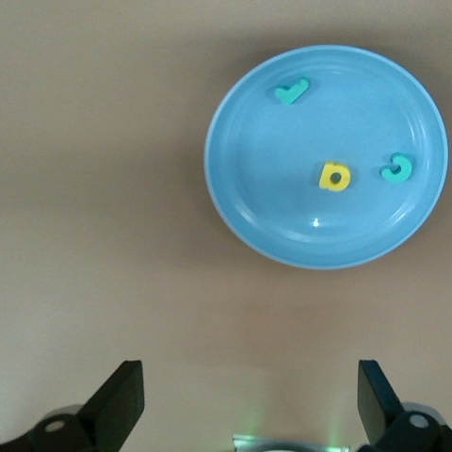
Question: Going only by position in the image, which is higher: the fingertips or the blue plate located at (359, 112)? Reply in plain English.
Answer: In the image, the blue plate located at (359, 112) appears higher than the fingertips.

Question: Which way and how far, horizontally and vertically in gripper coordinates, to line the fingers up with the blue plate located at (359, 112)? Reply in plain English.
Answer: Aligning the claw with the blue plate located at (359, 112) in the gripper's own frame takes 7.7 centimetres to the right and 14.4 centimetres up.

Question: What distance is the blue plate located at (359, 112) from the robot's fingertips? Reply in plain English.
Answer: The gap between the jaw tips and the blue plate located at (359, 112) is about 21.3 centimetres.

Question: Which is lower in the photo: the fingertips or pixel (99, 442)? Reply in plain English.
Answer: In the photo, pixel (99, 442) appears lower than the fingertips.

